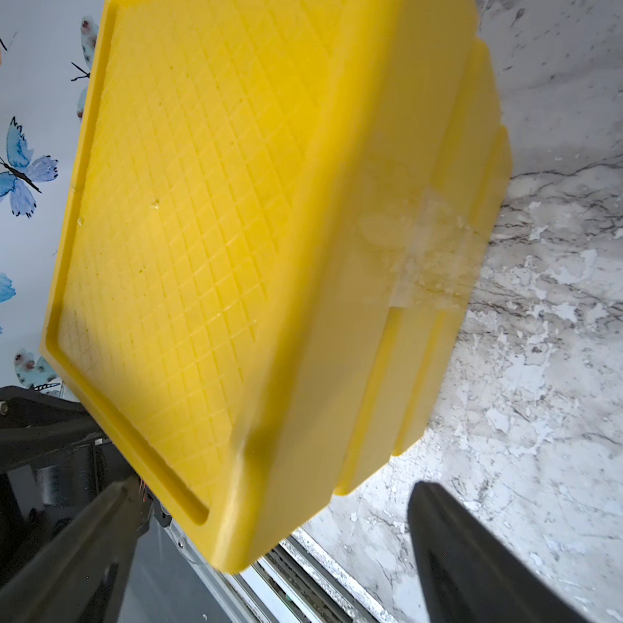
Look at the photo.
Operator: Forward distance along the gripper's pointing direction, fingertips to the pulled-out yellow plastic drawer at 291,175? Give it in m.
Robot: Roughly 0.055 m ahead of the tips.
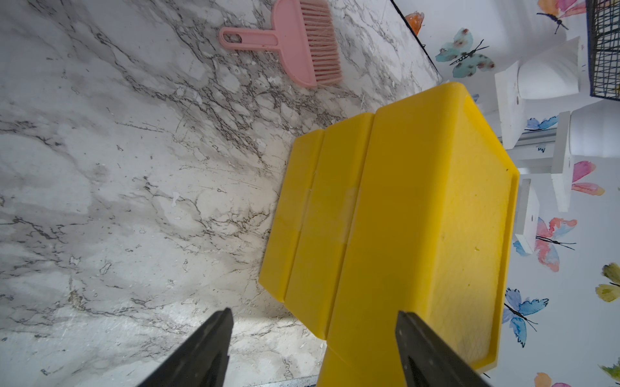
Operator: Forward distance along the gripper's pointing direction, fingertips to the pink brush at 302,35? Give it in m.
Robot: Roughly 0.326 m ahead of the tips.
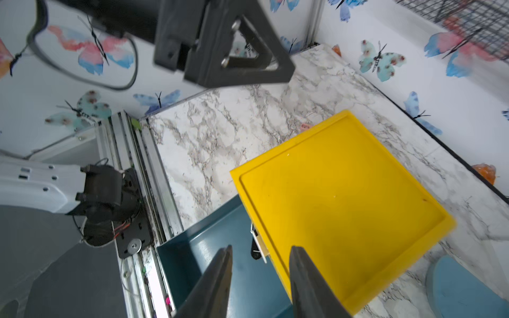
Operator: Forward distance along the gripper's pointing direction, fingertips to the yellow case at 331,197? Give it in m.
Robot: Roughly 0.115 m ahead of the tips.
